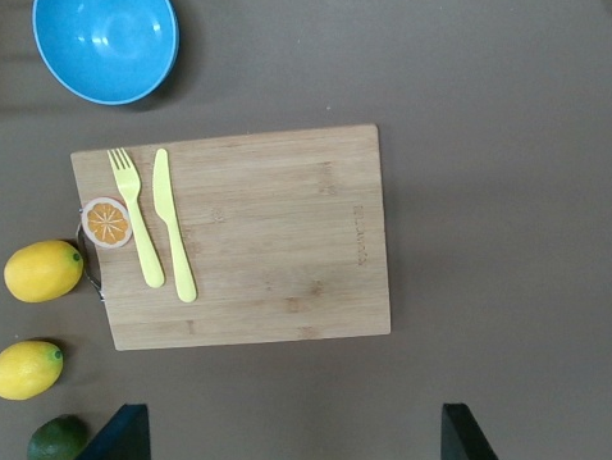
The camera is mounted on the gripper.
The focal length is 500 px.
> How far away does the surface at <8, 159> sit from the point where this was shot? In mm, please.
approximately 565 millimetres
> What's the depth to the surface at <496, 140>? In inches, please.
approximately 20.1 inches
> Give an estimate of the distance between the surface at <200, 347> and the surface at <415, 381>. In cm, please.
approximately 26.3 centimetres
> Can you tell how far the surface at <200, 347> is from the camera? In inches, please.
approximately 23.9 inches
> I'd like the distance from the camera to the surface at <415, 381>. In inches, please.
approximately 23.4 inches
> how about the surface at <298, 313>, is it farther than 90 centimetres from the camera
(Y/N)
N
